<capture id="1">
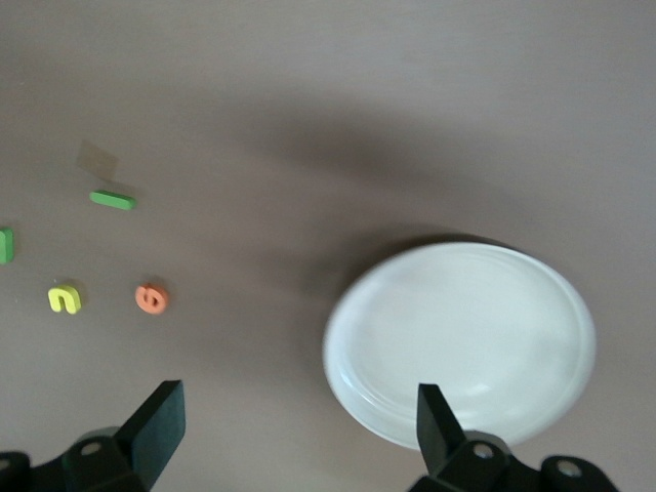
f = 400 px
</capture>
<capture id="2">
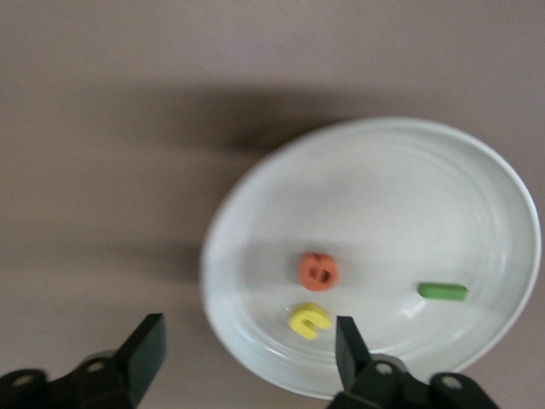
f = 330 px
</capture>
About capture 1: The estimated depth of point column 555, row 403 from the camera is 12.4 inches.
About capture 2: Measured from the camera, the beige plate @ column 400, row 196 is 7.8 inches away.
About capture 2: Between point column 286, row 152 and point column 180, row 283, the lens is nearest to point column 286, row 152.
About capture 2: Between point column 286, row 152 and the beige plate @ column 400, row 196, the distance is 3.1 inches.
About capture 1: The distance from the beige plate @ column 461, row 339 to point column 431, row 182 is 5.3 inches.
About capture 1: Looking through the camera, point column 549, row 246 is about 11.4 inches away.
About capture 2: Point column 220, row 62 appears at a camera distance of 6.8 inches.
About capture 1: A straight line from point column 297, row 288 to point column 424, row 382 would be 5.4 inches long.
